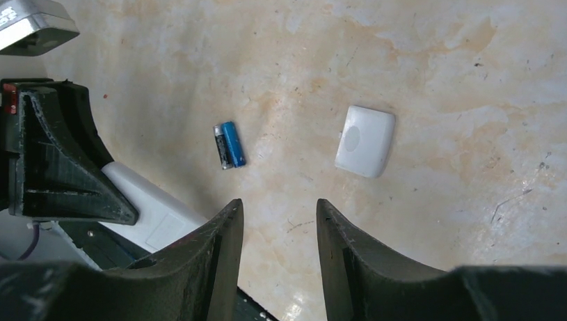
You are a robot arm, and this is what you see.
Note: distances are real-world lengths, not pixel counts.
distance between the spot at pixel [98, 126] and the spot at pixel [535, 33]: 0.438 meters.
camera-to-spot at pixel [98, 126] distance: 0.382 meters.
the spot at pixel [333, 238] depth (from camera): 0.096 meters.
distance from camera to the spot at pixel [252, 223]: 0.284 meters.
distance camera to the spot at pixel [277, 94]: 0.259 meters.
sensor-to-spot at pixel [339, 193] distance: 0.242 meters.
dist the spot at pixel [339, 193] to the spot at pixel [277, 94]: 0.098 meters.
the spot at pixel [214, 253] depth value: 0.084 meters.
